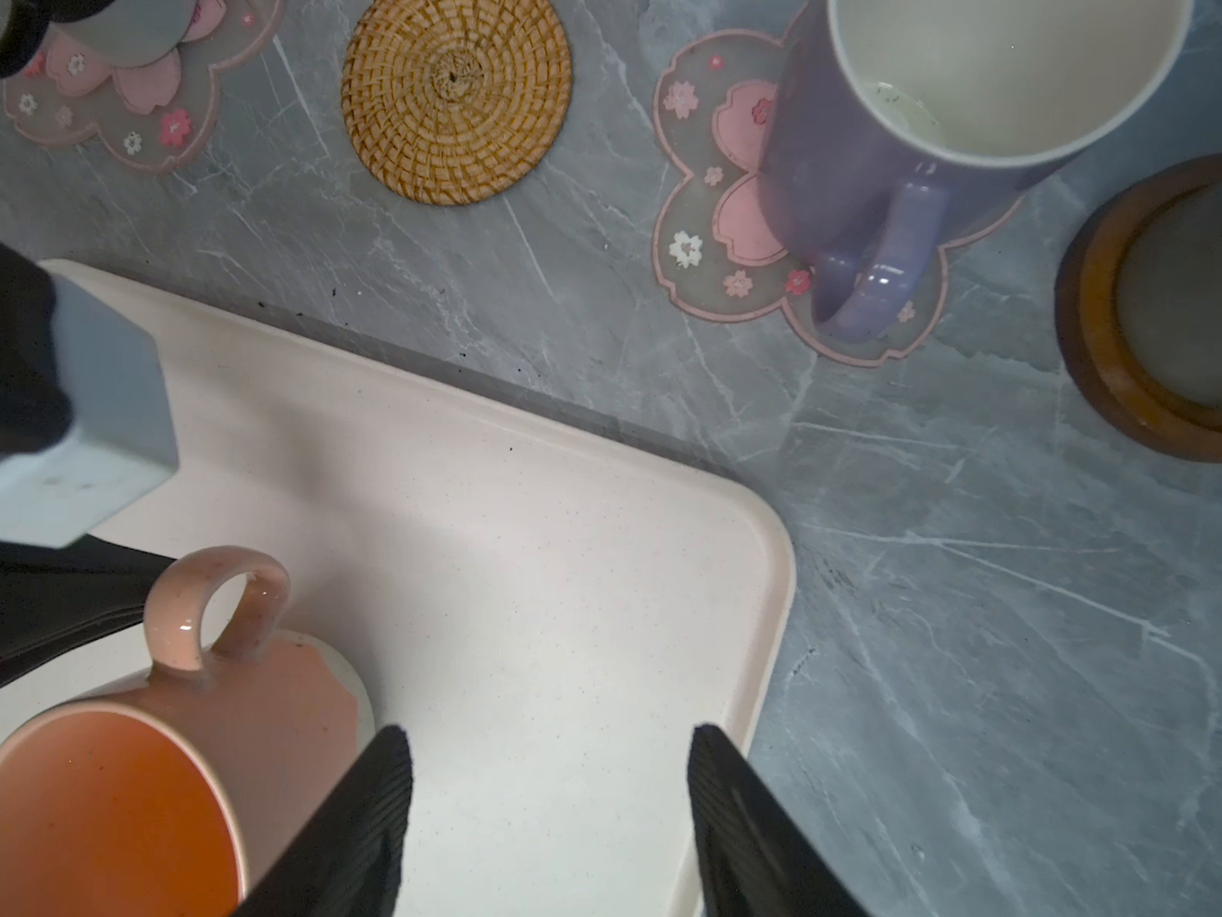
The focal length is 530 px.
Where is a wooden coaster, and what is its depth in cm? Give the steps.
Position in the image: (454, 69)
Edges: (342, 102), (568, 102)
Size in the image = 568 - 342 = 226 px
Physical size ≈ 10.4 cm
Depth = focal length * physical size / size in the image = 530 * 10.4 / 226 = 24.4 cm
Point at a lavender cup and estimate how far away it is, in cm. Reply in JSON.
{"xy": [937, 102], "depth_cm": 20.4}
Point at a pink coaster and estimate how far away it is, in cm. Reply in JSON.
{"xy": [148, 108], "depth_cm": 25.9}
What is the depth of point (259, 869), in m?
0.141
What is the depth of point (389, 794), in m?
0.083
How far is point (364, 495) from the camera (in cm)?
23.6
